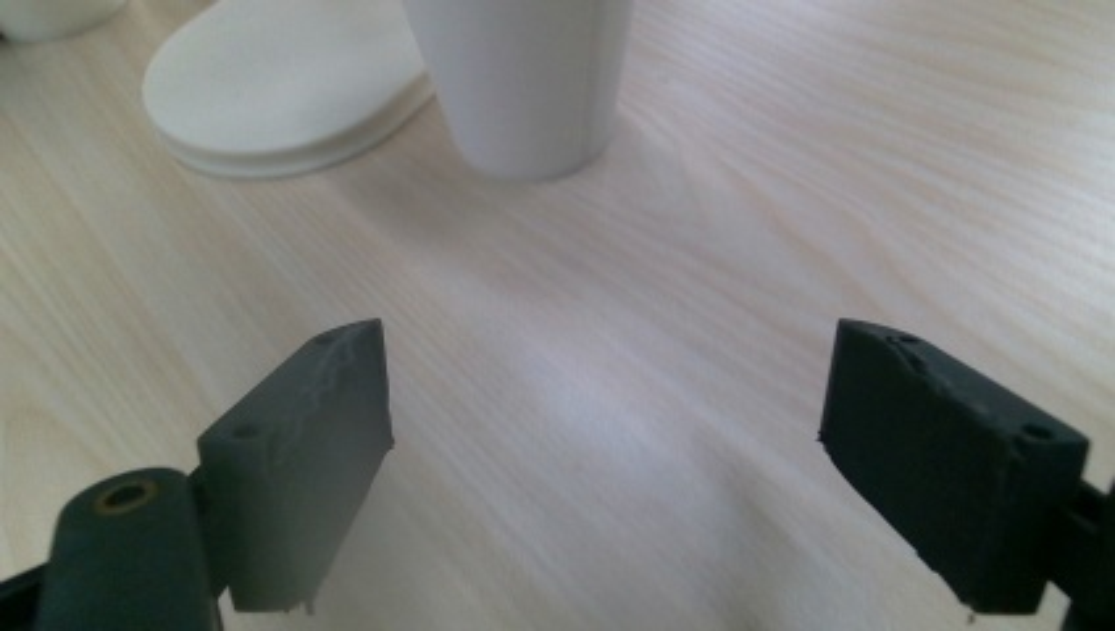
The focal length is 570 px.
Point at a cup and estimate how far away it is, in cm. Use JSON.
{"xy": [524, 56], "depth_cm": 14.6}
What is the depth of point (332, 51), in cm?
20.9
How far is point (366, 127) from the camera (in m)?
0.190
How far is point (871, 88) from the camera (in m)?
0.199
